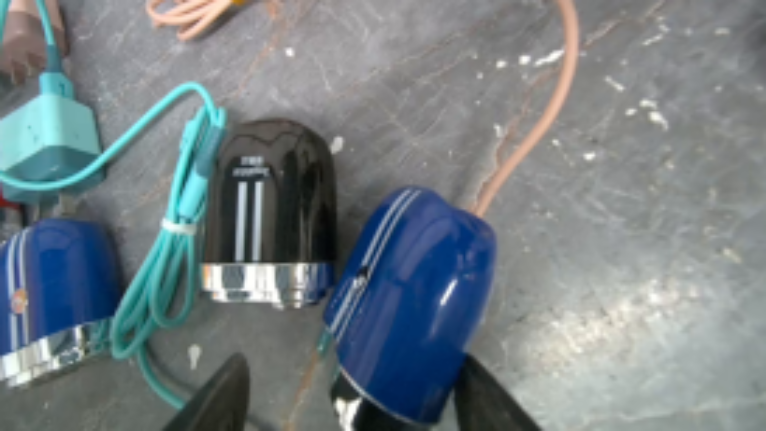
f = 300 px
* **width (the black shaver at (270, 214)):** 5.2 cm.
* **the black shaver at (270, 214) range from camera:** 11.3 cm.
